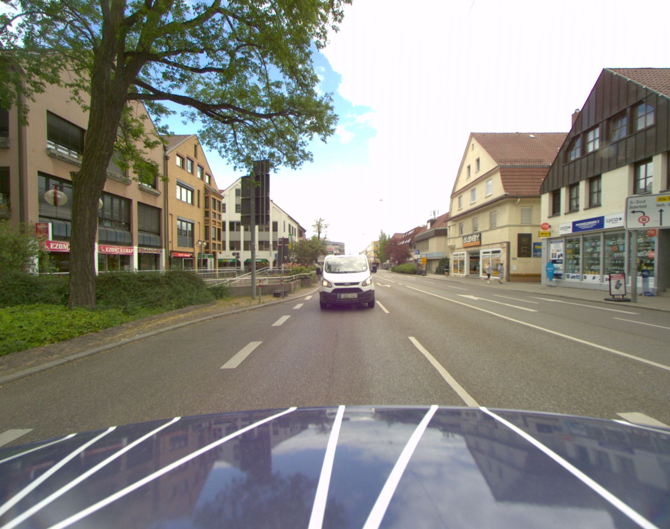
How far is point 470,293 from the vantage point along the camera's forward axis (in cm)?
1511

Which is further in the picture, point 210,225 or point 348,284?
point 210,225

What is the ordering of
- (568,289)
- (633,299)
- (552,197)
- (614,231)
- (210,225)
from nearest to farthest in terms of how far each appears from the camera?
(633,299) < (614,231) < (568,289) < (552,197) < (210,225)

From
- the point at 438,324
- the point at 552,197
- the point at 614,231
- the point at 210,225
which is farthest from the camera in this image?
the point at 210,225

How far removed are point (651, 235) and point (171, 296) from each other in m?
20.1

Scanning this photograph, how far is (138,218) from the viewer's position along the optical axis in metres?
21.3

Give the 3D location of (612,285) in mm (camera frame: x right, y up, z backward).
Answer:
(10983, -830, -10502)

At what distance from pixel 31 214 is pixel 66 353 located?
1391cm

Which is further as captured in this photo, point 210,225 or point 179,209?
point 210,225

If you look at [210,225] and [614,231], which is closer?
[614,231]

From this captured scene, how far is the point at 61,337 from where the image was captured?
538cm

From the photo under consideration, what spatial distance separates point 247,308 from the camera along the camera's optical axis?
10770mm

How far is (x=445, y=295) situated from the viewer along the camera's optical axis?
14.1m

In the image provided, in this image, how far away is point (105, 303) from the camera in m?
8.92

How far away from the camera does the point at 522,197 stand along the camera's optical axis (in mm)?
21610

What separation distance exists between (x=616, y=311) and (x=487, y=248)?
17409mm

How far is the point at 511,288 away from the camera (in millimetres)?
18449

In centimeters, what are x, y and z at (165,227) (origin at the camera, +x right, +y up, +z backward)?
(-1446, 313, -2394)

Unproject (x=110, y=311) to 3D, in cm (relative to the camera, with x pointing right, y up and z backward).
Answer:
(-689, -145, -864)

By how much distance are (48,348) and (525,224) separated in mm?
27738

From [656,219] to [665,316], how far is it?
364 centimetres

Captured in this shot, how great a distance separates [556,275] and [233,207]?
151ft

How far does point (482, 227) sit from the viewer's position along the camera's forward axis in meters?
26.8
